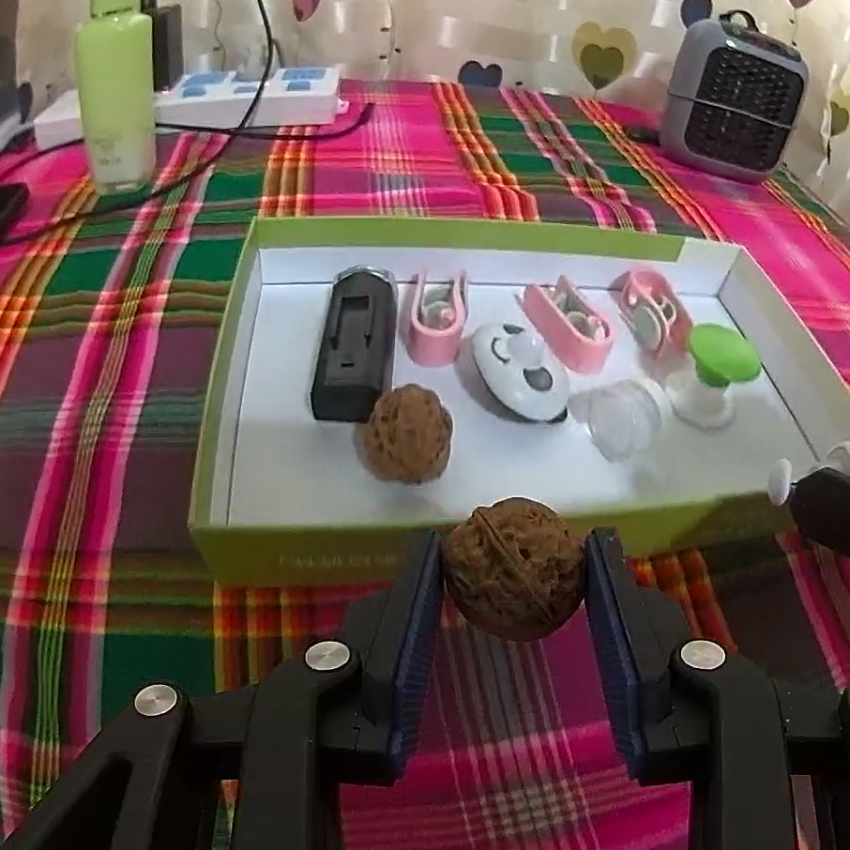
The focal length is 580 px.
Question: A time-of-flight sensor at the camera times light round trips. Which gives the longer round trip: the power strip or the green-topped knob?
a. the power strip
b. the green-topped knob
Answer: a

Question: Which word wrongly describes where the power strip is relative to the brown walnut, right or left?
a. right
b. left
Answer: a

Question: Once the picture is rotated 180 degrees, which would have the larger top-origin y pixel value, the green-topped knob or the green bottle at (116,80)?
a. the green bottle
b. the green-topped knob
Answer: a

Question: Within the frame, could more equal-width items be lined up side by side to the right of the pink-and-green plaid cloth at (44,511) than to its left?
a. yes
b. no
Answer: a

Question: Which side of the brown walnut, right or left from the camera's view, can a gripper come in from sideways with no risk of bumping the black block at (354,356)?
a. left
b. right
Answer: b

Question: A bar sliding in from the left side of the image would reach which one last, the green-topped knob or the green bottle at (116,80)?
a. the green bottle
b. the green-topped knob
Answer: b

